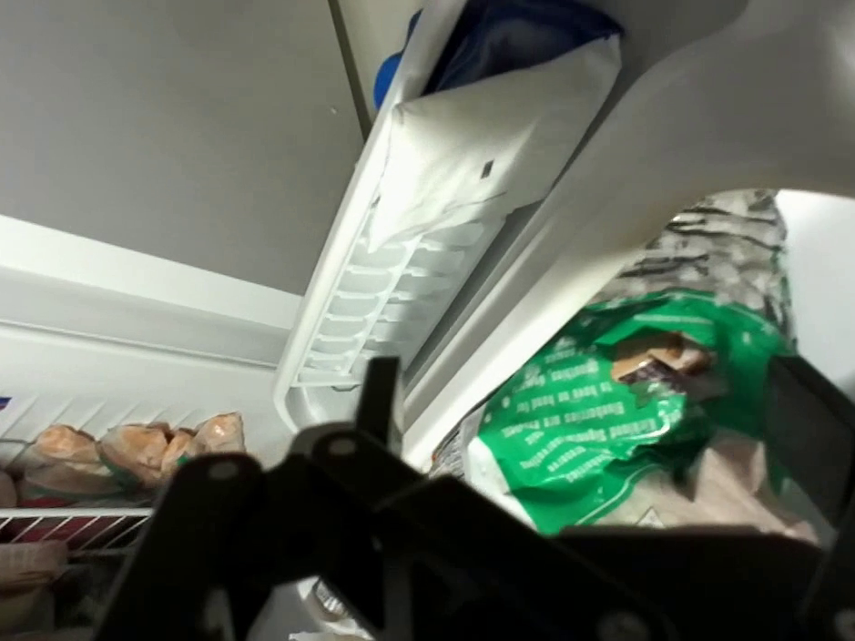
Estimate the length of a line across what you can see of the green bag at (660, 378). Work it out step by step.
Physical size: about 12.1 cm
Edge pixels: (496, 462), (771, 322)
Size in pixels = sqrt((771 - 496)^2 + (462 - 322)^2) = 309 px
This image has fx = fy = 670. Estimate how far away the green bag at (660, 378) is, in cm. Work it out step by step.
Distance from the camera = focal length * physical size / size in pixels = 670 * 12.1 / 309 = 26.2 cm
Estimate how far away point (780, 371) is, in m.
0.15
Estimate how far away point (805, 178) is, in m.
0.18
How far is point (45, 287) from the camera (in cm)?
62.8
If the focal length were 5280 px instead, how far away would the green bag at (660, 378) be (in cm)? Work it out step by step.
Distance from the camera = focal length * physical size / size in pixels = 5280 * 12.1 / 309 = 206.8 cm
